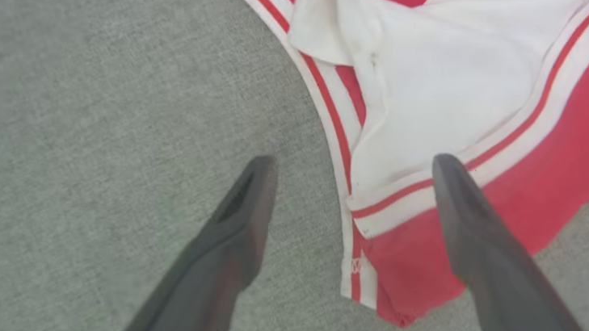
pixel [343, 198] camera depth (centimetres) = 17.2
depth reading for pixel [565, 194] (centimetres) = 15.5
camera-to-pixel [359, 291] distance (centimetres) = 17.0
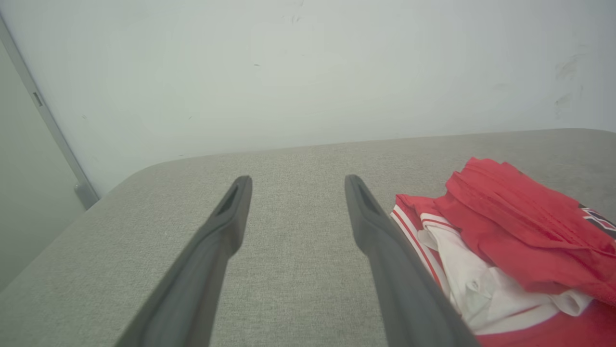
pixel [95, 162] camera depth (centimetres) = 72.2
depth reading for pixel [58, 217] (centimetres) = 65.7
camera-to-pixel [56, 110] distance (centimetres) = 63.9
